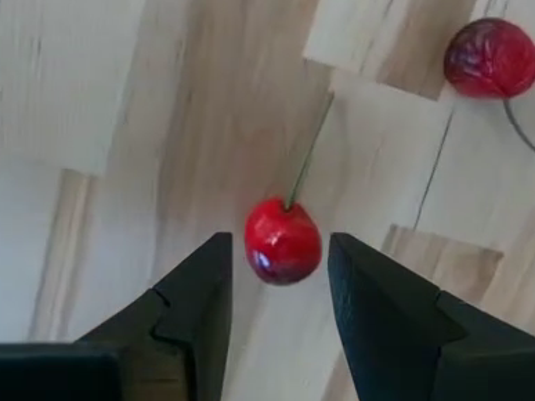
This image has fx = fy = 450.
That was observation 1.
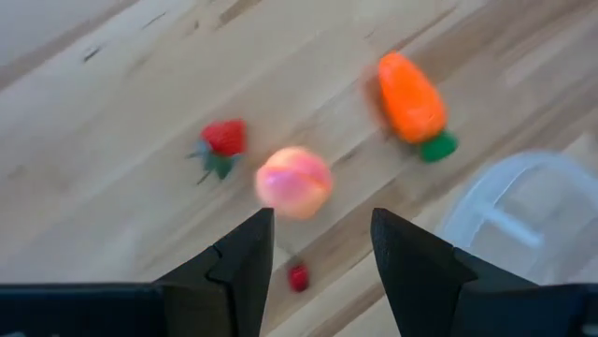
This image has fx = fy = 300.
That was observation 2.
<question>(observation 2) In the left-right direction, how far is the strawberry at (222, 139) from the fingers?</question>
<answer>2.5 inches to the left</answer>
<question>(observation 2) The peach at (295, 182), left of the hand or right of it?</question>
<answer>left</answer>
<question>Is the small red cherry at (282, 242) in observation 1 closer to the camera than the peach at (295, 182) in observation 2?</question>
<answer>yep</answer>
